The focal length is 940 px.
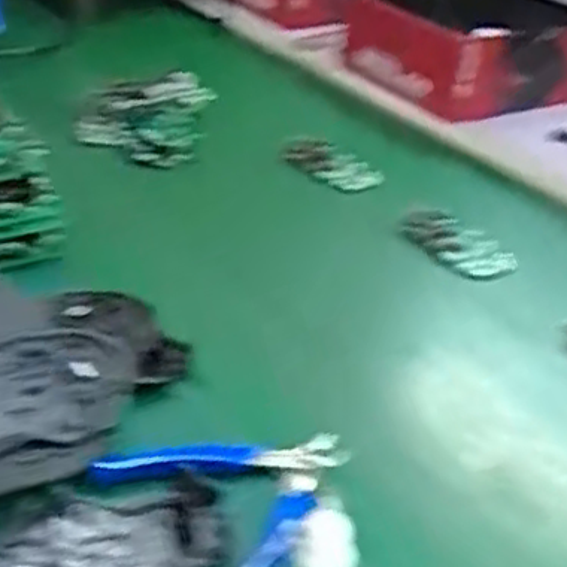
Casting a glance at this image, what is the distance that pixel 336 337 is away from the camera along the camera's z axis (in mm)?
660

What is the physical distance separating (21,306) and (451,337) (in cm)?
28.3

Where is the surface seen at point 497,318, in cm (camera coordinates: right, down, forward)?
(15.0, 2.4, 66.2)

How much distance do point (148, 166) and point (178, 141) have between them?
3.5 centimetres

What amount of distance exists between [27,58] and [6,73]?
2.8 cm

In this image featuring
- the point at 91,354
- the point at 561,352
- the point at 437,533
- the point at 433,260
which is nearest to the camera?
the point at 437,533

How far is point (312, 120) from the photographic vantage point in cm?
89.4

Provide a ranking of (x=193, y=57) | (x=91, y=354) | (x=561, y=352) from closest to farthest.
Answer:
(x=91, y=354), (x=561, y=352), (x=193, y=57)

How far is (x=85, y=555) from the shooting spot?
0.456m

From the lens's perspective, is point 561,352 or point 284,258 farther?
point 284,258

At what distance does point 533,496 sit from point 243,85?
606 millimetres

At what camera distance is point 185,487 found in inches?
19.20

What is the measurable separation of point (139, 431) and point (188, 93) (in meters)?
0.466

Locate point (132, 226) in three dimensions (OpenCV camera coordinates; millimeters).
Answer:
(-121, -46, 758)

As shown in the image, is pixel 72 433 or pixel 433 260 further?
pixel 433 260

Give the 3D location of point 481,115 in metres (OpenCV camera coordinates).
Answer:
(0.207, -0.176, 0.975)

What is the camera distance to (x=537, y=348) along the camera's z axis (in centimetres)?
63.1

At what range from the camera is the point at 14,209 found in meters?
0.662

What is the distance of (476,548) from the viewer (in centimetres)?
47.4

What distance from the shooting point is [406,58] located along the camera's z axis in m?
0.984

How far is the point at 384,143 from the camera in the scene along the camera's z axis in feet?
2.810

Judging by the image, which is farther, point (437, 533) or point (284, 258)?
point (284, 258)

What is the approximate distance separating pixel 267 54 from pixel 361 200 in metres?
0.354
